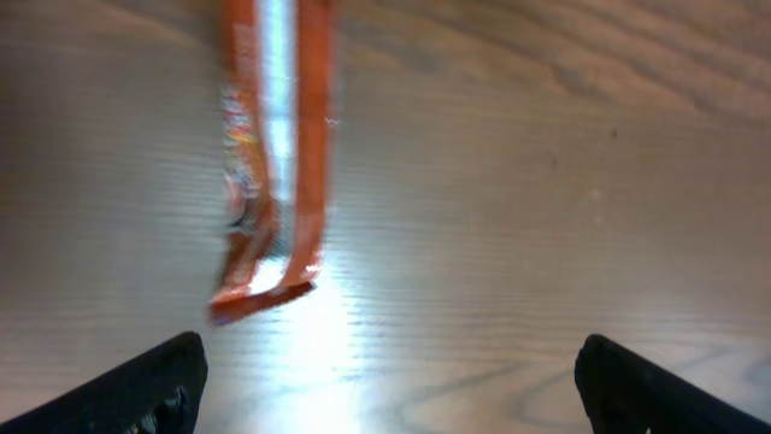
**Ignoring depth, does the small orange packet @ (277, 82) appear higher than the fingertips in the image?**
yes

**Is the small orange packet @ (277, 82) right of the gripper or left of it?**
left

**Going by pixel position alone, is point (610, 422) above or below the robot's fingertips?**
below

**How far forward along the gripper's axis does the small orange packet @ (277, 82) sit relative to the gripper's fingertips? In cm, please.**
7.7

